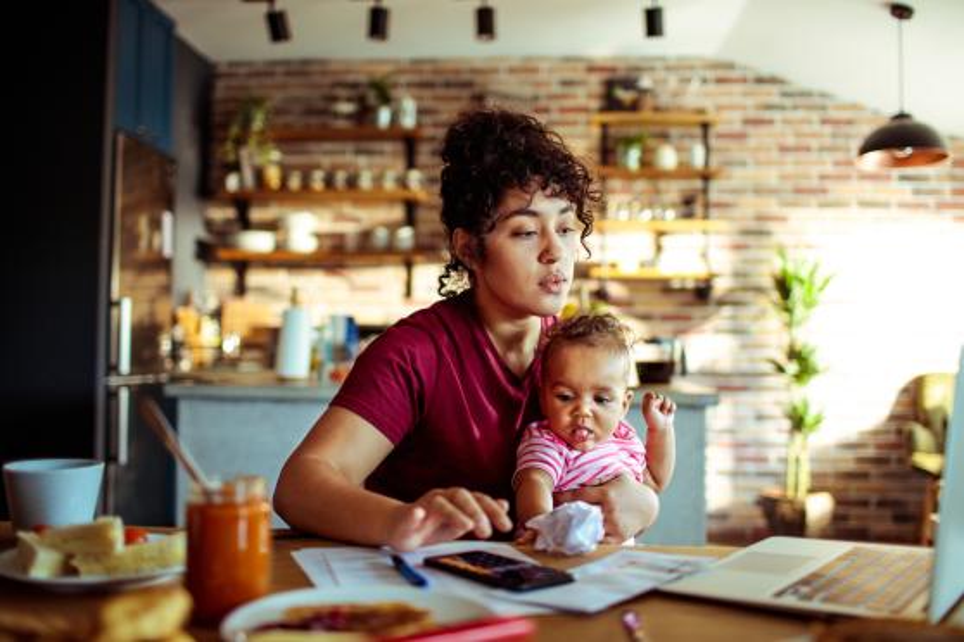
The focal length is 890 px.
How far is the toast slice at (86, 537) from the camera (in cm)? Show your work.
Opposite edges: (40, 540), (124, 533)
True size across the line of sight ≈ 9.6 cm
Size in pixels = sqrt((124 - 40)^2 + (540 - 533)^2) = 84 px
Depth = focal length * true size / size in pixels = 890 * 9.6 / 84 = 101.7 cm
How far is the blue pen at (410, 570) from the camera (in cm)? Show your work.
Opposite edges: (391, 554), (425, 587)
True size across the line of sight ≈ 5.4 cm
Size in pixels = sqrt((425 - 391)^2 + (587 - 554)^2) = 47 px
Depth = focal length * true size / size in pixels = 890 * 5.4 / 47 = 102.3 cm
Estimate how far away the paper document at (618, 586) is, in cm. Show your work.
Opposite edges: (498, 595), (712, 557)
True size across the line of sight ≈ 25.5 cm
Size in pixels = sqrt((712 - 498)^2 + (595 - 557)^2) = 217 px
Depth = focal length * true size / size in pixels = 890 * 25.5 / 217 = 104.6 cm
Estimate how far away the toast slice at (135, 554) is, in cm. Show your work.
Opposite edges: (70, 565), (186, 543)
True size across the line of sight ≈ 13.5 cm
Size in pixels = sqrt((186 - 70)^2 + (565 - 543)^2) = 118 px
Depth = focal length * true size / size in pixels = 890 * 13.5 / 118 = 101.8 cm
